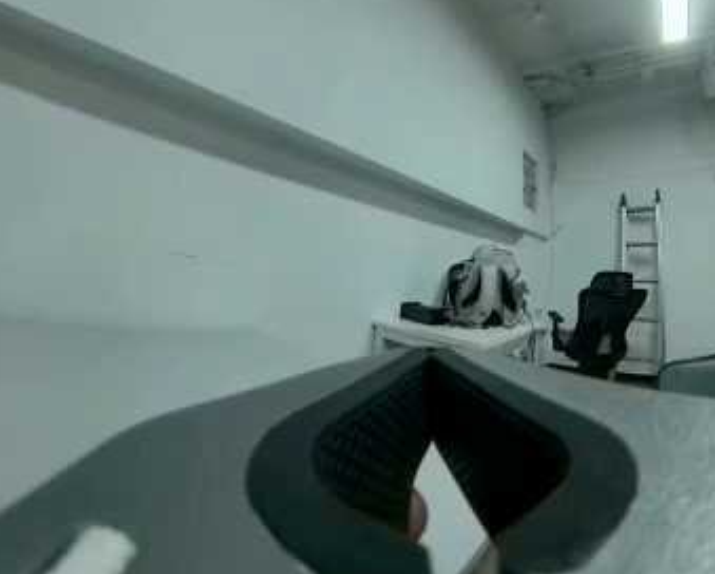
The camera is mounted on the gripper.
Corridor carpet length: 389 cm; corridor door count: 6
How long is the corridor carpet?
389 cm

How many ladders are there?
One

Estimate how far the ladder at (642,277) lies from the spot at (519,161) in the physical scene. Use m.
1.61

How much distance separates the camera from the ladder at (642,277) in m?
2.24

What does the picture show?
A gripper's dark jaws are in front of a white-walled room with a backpack on a white table, a black office chair and a ladder against the far wall.

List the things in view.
Gripper, backpack, white table, black office chair, ladder, ceiling light

